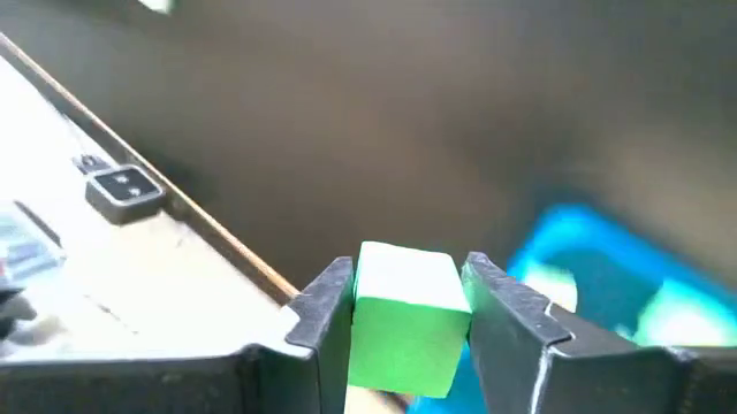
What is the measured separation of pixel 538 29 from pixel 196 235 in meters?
0.325

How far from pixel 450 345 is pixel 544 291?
0.186m

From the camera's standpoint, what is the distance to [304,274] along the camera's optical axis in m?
0.320

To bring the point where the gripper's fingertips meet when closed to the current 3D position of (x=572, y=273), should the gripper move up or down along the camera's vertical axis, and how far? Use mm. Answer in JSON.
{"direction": "down", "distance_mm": 23}

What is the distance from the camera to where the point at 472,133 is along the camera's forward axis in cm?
24.2

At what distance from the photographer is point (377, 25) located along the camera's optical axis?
0.246 meters

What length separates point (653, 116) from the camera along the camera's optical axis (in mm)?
205

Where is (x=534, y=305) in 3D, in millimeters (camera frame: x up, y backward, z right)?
(-19, -74, 32)

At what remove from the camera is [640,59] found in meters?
0.201

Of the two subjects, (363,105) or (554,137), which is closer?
(554,137)

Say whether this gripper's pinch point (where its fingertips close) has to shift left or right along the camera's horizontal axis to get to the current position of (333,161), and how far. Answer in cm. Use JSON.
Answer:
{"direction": "left", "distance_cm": 4.2}

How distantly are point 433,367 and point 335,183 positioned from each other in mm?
207

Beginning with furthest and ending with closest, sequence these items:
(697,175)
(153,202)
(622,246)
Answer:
1. (153,202)
2. (622,246)
3. (697,175)

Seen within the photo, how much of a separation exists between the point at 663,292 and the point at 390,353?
218mm

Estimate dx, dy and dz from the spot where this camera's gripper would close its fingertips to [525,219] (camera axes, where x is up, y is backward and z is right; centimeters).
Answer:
(1.2, -13.4, 8.8)

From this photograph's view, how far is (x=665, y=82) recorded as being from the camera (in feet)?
0.655

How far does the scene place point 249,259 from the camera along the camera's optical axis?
0.338 meters

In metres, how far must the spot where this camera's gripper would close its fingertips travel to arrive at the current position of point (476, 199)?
0.156

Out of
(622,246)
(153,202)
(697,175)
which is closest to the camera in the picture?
(697,175)

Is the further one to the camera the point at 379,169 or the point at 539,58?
the point at 379,169

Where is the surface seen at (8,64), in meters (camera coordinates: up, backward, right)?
(0.150, -0.388, -0.382)

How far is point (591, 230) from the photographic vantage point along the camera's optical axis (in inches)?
9.11

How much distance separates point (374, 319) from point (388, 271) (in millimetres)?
15

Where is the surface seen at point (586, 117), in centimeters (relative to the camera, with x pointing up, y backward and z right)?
(5.3, -21.7, 12.3)

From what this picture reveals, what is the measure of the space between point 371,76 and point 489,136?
0.293ft

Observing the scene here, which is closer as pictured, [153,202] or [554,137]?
[554,137]

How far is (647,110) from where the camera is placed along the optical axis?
8.10 inches
